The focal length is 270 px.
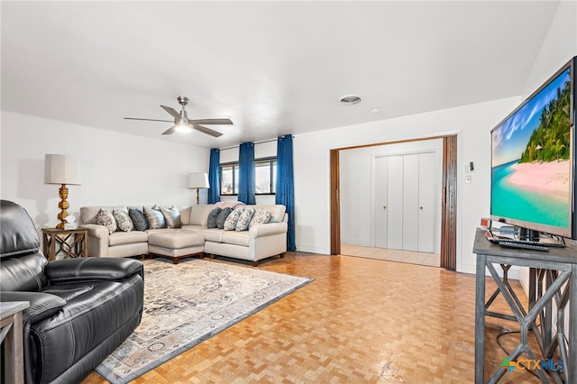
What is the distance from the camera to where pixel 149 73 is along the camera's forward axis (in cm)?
267

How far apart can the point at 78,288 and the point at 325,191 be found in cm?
396

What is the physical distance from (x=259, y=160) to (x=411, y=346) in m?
4.79

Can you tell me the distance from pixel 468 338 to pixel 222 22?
2.90m

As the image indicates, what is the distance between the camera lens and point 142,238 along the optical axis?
15.1 feet

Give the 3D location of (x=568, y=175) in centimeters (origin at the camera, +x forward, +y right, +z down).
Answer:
(118, 123, -7)

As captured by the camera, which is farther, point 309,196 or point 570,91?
point 309,196

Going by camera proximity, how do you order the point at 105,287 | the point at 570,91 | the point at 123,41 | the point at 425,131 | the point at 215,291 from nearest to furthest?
the point at 570,91 → the point at 105,287 → the point at 123,41 → the point at 215,291 → the point at 425,131

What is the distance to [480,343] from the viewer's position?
4.51ft

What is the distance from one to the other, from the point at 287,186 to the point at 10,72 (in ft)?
13.2

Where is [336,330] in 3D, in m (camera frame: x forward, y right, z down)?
(2.10, 0.38, 1.08)

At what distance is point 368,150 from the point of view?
5.85m

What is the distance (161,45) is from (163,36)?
143 mm

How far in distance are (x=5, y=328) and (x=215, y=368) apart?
104 cm

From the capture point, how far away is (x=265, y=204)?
5988 millimetres

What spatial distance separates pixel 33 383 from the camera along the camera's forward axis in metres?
1.21

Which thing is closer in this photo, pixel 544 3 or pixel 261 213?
pixel 544 3

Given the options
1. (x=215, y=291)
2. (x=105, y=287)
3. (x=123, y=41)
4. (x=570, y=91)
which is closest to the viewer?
(x=570, y=91)

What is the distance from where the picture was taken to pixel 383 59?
2.43 m

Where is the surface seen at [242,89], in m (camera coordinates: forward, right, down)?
(3.11, -0.54, -1.18)

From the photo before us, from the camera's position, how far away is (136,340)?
76.0 inches

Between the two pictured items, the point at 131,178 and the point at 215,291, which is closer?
the point at 215,291

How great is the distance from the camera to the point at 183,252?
436cm
